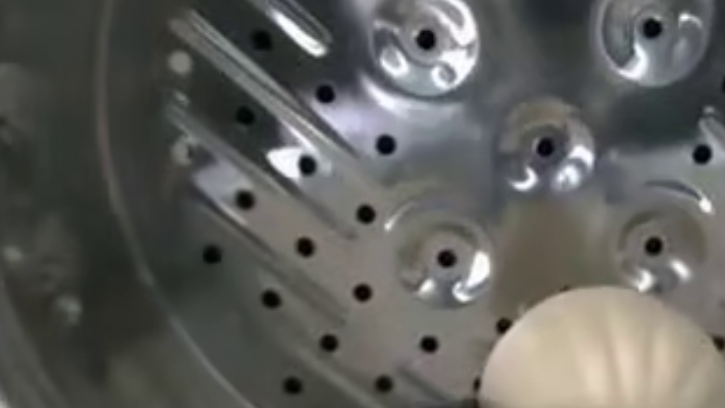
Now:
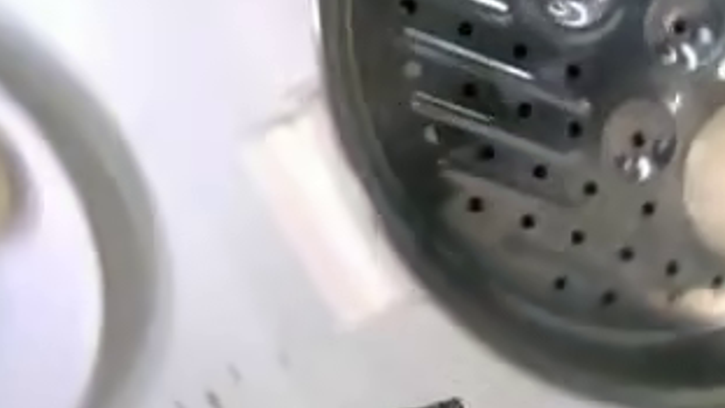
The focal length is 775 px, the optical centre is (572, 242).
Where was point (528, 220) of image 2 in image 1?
[272, 298]
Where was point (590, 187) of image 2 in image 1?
[364, 291]
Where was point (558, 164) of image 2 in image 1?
[332, 247]
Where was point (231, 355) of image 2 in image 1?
out of view
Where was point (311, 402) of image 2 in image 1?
hidden
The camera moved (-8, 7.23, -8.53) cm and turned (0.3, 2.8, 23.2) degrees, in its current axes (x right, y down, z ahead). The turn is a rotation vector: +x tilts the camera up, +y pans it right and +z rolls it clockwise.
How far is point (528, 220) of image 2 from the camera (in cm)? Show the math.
In image 1: (272, 298)
Lens distortion: small
Corrected for the turn = (272, 298) rotated by (-0.3, -2.8, -23.2) degrees = (277, 427)
Shift in x = 277 - 528 = -251 px
Pixels from centre = 277 - 572 = -295 px
Depth = (focal length * move right - pixels from centre * move ahead) / shift = (775 * (-8) - (-295) * (-8.53)) / (-251) = (-6200 - 2516.35) / (-251) = -8716.35 / (-251) = 34.7 cm
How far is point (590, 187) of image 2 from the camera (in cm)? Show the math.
In image 1: (364, 291)
Lens distortion: small
Corrected for the turn = (364, 291) rotated by (-0.3, -2.8, -23.2) degrees = (361, 382)
Shift in x = 361 - 590 = -229 px
Pixels from centre = 361 - 572 = -211 px
Depth = (focal length * move right - pixels from centre * move ahead) / shift = (775 * (-8) - (-211) * (-8.53)) / (-229) = (-6200 - 1799.83) / (-229) = -7999.83 / (-229) = 34.9 cm
